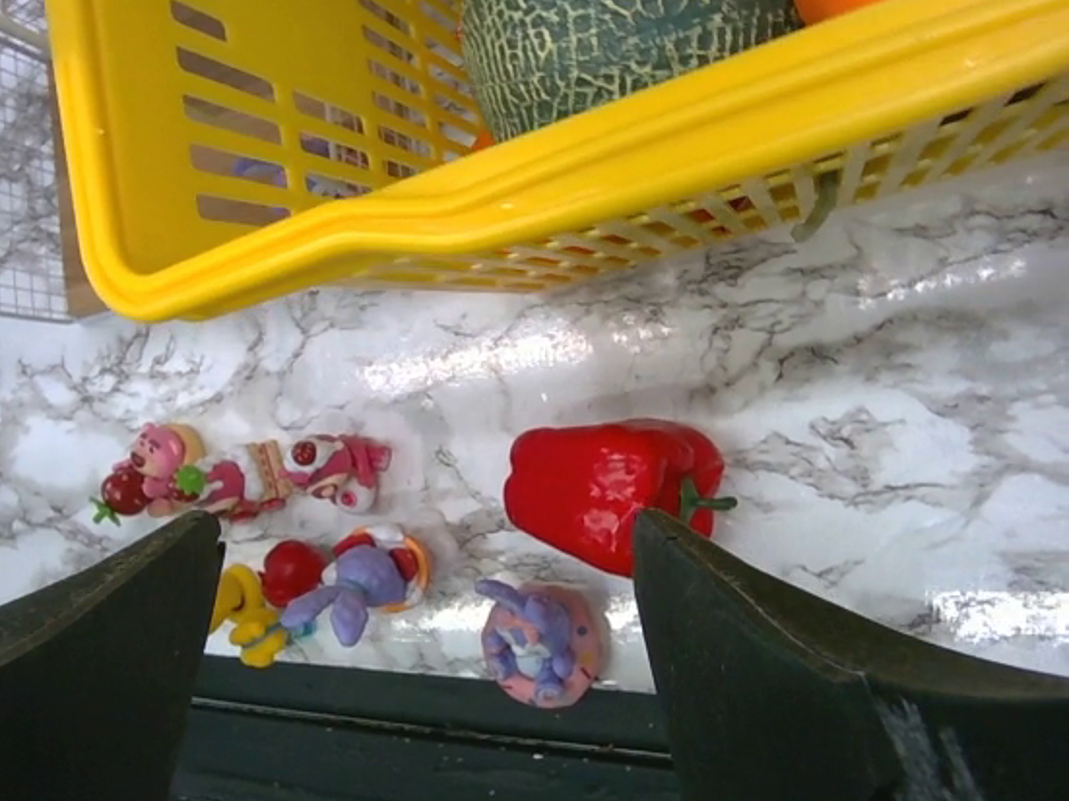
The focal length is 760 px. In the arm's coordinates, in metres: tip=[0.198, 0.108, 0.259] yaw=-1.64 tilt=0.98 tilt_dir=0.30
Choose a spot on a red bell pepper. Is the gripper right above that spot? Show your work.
Red bell pepper: pixel (579, 483)
Spot straight below the gripper: (650, 483)
Error right in the picture ≈ -0.032 m
Error up in the picture ≈ -0.001 m
Picture right, in the arm's axes = (cos(yaw), sin(yaw)) = (cos(-1.64), sin(-1.64)) = (-0.069, -0.998)
Picture up, in the arm's axes = (-sin(yaw), cos(yaw)) = (0.998, -0.069)
Move = error right · picture right + error up · picture up = -0.032 · (-0.069, -0.998) + (-0.001) · (0.998, -0.069) = (0.001, 0.032) m
Goal = tip + move = (0.198, 0.108) + (0.001, 0.032) = (0.199, 0.140) m
Length of the move = √(0.001² + 0.032²) = 0.032 m
Lined up (within 0.02 m)? 0.032 ≥ 0.02, so no
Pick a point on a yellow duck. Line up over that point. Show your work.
Yellow duck: pixel (260, 637)
Spot straight below the gripper: (650, 483)
Error right in the picture ≈ -0.227 m
Error up in the picture ≈ -0.091 m
Picture right, in the arm's axes = (cos(yaw), sin(yaw)) = (cos(-1.64), sin(-1.64)) = (-0.069, -0.998)
Picture up, in the arm's axes = (-sin(yaw), cos(yaw)) = (0.998, -0.069)
Move = error right · picture right + error up · picture up = -0.227 · (-0.069, -0.998) + (-0.091) · (0.998, -0.069) = (-0.075, 0.233) m
Goal = tip + move = (0.198, 0.108) + (-0.075, 0.233) = (0.123, 0.341) m
Length of the move = √((-0.075)² + 0.233²) = 0.245 m
Lined up already (within 0.02 m)? 0.245 ≥ 0.02, so no
